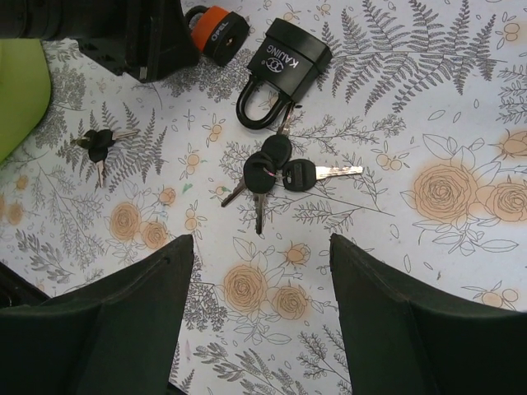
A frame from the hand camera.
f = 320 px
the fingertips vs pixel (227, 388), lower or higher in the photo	higher
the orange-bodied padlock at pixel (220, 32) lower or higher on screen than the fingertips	higher
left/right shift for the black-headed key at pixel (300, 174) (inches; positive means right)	1.2
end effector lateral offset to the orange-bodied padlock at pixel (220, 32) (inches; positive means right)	-1.5
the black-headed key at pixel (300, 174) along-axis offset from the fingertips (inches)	4.1
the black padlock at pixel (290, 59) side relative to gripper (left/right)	right
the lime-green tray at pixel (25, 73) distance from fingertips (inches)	14.3
